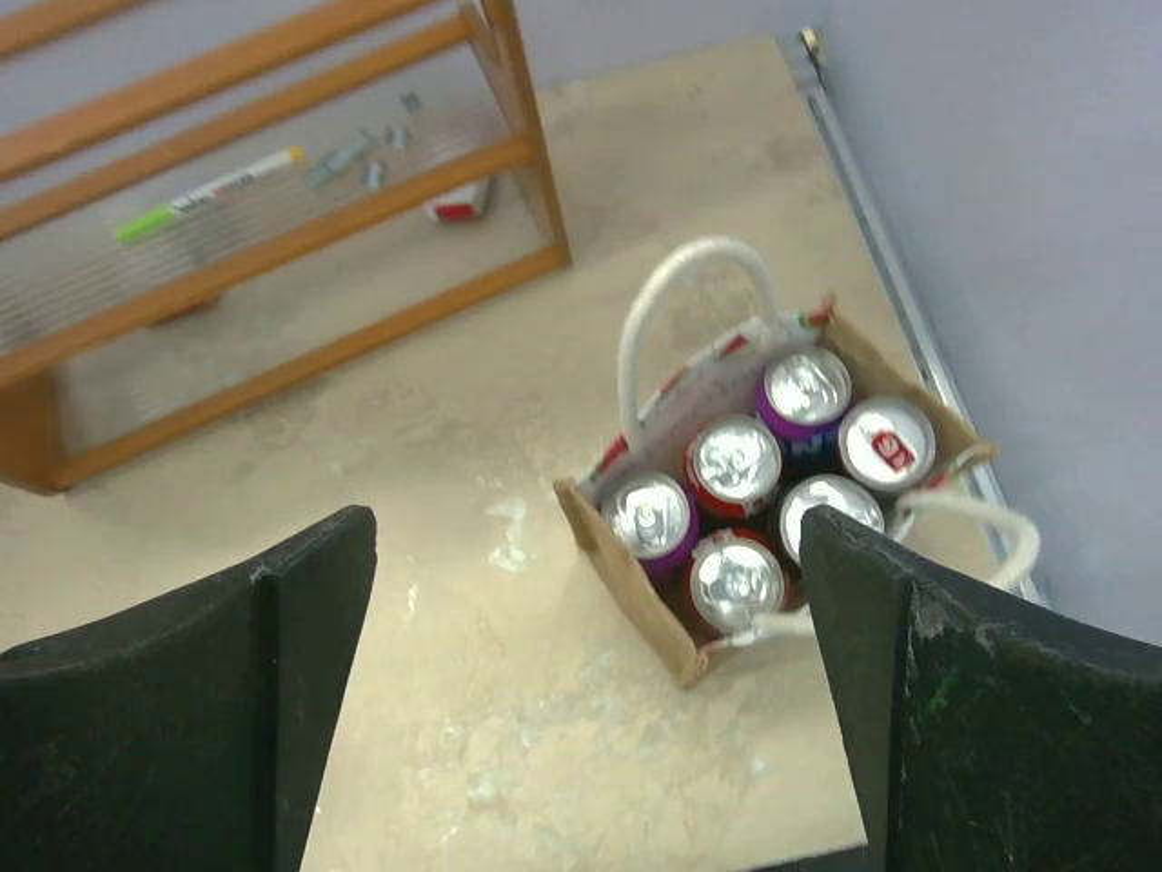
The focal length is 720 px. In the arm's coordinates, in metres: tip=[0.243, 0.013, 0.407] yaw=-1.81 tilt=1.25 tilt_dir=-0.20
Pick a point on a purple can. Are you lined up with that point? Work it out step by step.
Purple can: at (650, 516)
Where the gripper would land if lowered straight down: (650, 654)
Error right in the picture ≈ 0.006 m
Error up in the picture ≈ 0.074 m
Picture right, in the arm's axes = (cos(yaw), sin(yaw)) = (cos(-1.81), sin(-1.81)) = (-0.237, -0.972)
Picture up, in the arm's axes = (-sin(yaw), cos(yaw)) = (0.972, -0.237)
Move = error right * picture right + error up * picture up = 0.006 * (-0.237, -0.972) + 0.074 * (0.972, -0.237) = (0.071, -0.023) m
New position = tip + move = (0.243, 0.013) + (0.071, -0.023) = (0.314, -0.010) m
Distance to move = sqrt(0.071^2 + (-0.023)^2) = 0.075 m
Lined up (within 0.02 m)? 0.075 >= 0.02, so no
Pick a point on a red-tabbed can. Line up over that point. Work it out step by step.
Red-tabbed can: at (736, 582)
Where the gripper would land if lowered straight down: (650, 654)
Error right in the picture ≈ 0.055 m
Error up in the picture ≈ 0.032 m
Picture right, in the arm's axes = (cos(yaw), sin(yaw)) = (cos(-1.81), sin(-1.81)) = (-0.237, -0.972)
Picture up, in the arm's axes = (-sin(yaw), cos(yaw)) = (0.972, -0.237)
Move = error right * picture right + error up * picture up = 0.055 * (-0.237, -0.972) + 0.032 * (0.972, -0.237) = (0.018, -0.061) m
New position = tip + move = (0.243, 0.013) + (0.018, -0.061) = (0.261, -0.048) m
Distance to move = sqrt(0.018^2 + (-0.061)^2) = 0.064 m
Lined up to begin with (within 0.02 m)? 0.064 >= 0.02, so no
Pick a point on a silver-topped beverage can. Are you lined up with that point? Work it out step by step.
Silver-topped beverage can: at (885, 435)
Where the gripper would land if lowered straight down: (650, 654)
Error right in the picture ≈ 0.140 m
Error up in the picture ≈ 0.108 m
Picture right, in the arm's axes = (cos(yaw), sin(yaw)) = (cos(-1.81), sin(-1.81)) = (-0.237, -0.972)
Picture up, in the arm's axes = (-sin(yaw), cos(yaw)) = (0.972, -0.237)
Move = error right * picture right + error up * picture up = 0.140 * (-0.237, -0.972) + 0.108 * (0.972, -0.237) = (0.072, -0.162) m
New position = tip + move = (0.243, 0.013) + (0.072, -0.162) = (0.315, -0.149) m
Distance to move = sqrt(0.072^2 + (-0.162)^2) = 0.177 m
Lined up (within 0.02 m)? 0.177 >= 0.02, so no
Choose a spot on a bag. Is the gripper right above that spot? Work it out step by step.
Bag: at (716, 382)
Where the gripper would land if lowered straight down: (650, 654)
Error right in the picture ≈ 0.050 m
Error up in the picture ≈ 0.161 m
Picture right, in the arm's axes = (cos(yaw), sin(yaw)) = (cos(-1.81), sin(-1.81)) = (-0.237, -0.972)
Picture up, in the arm's axes = (-sin(yaw), cos(yaw)) = (0.972, -0.237)
Move = error right * picture right + error up * picture up = 0.050 * (-0.237, -0.972) + 0.161 * (0.972, -0.237) = (0.145, -0.087) m
New position = tip + move = (0.243, 0.013) + (0.145, -0.087) = (0.388, -0.074) m
Distance to move = sqrt(0.145^2 + (-0.087)^2) = 0.169 m
Lined up (within 0.02 m)? 0.169 >= 0.02, so no
